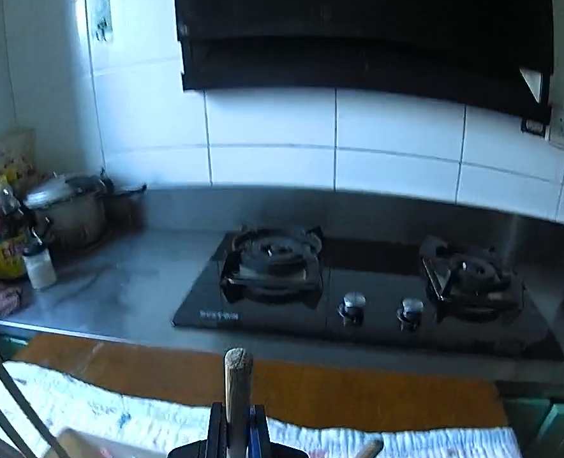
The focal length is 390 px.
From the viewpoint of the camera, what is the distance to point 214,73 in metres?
0.888

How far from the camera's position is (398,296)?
75.7 cm

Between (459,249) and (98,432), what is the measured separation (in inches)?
32.00

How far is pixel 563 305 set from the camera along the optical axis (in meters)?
0.742

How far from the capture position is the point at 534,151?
884 mm

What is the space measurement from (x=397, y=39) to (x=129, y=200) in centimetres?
82.4

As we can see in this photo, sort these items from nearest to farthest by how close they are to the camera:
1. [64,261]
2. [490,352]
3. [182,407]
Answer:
[182,407]
[490,352]
[64,261]

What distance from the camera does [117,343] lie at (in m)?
0.583

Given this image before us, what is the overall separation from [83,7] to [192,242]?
0.769 metres

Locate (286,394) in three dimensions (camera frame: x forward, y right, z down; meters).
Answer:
(0.491, 0.009, 0.219)

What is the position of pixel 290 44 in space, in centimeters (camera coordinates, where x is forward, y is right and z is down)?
(84.7, 3.1, -43.2)

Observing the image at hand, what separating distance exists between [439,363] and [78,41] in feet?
3.873

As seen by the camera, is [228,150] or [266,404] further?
[228,150]

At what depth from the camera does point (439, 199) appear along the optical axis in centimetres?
98.2

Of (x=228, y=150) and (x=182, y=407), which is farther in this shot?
(x=228, y=150)

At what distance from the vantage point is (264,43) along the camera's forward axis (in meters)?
0.853

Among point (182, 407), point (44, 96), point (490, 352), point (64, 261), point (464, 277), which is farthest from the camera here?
point (44, 96)

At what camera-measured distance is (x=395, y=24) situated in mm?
763

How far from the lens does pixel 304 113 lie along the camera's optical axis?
3.145 ft

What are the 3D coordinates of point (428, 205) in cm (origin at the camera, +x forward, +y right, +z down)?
(96.8, 37.6, -7.3)

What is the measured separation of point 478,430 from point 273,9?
868mm

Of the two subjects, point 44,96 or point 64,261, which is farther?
point 44,96

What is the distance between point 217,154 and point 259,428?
38.48 inches
